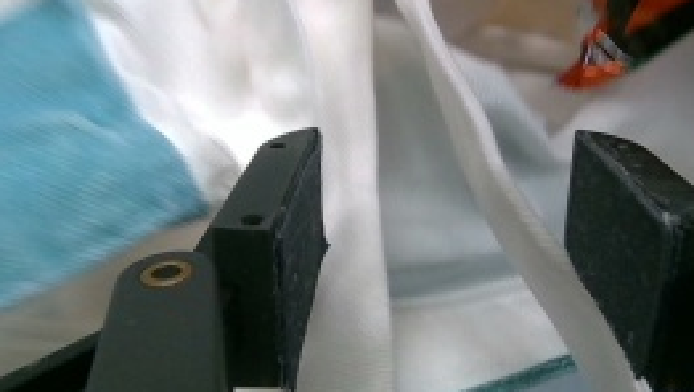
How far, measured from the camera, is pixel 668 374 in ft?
0.25

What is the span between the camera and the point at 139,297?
0.07 m

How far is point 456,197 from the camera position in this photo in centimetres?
19.6

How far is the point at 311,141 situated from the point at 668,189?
0.193 ft

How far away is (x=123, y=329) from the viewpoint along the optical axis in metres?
0.06

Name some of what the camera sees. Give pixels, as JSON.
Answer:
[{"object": "white strap", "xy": [517, 247]}]

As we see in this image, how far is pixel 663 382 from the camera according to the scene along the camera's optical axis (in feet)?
0.25

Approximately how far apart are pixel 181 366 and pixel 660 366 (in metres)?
0.06

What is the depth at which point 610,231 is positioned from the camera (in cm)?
8.8

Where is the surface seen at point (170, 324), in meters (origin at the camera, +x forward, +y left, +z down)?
(0.063, 0.019, 0.014)

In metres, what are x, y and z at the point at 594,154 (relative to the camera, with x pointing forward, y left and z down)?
(0.094, -0.042, -0.007)

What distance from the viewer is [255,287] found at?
0.255 ft

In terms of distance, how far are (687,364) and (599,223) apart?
2.5 cm

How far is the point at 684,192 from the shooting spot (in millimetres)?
77
